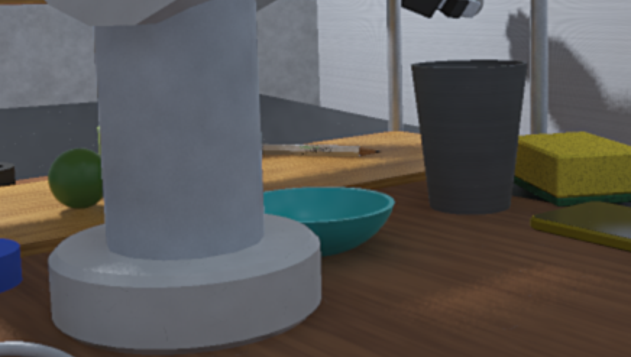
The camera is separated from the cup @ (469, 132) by 62 centimeters.
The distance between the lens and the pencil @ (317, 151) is 85 centimeters.
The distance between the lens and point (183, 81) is 40 centimeters.
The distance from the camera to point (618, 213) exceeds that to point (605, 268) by 9 centimeters.
